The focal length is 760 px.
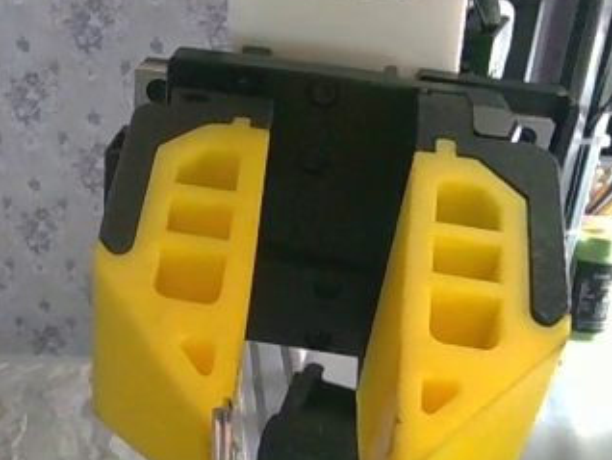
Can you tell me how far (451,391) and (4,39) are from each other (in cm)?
61.9

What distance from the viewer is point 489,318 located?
0.122 m

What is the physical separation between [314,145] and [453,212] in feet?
0.118

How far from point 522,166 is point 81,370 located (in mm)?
593

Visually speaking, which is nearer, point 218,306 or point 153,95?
point 218,306

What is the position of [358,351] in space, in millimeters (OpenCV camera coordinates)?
(12, 29, 182)

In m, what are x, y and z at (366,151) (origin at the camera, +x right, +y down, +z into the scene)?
(0.012, -0.016, 0.162)

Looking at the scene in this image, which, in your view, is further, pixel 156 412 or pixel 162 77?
pixel 162 77

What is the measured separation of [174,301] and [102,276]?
0.039 feet

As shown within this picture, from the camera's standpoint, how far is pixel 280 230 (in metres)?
0.171

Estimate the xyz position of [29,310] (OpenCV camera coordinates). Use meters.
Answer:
(-0.280, 0.082, 0.737)

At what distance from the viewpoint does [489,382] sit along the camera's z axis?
110mm

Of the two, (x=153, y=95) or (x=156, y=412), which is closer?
(x=156, y=412)

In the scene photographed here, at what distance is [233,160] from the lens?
0.447ft

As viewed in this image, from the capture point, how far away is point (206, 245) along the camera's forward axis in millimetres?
120

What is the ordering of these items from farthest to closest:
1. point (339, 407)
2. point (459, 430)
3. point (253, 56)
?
point (339, 407) > point (253, 56) > point (459, 430)

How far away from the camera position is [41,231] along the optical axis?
0.705 metres

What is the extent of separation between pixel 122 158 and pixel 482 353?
0.222 feet

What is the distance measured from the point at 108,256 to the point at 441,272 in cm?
5.5

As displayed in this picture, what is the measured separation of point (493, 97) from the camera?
0.523 ft

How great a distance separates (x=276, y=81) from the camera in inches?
6.15

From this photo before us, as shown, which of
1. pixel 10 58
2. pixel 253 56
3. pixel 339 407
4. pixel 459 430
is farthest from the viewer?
pixel 10 58

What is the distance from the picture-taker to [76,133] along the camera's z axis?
26.41 inches
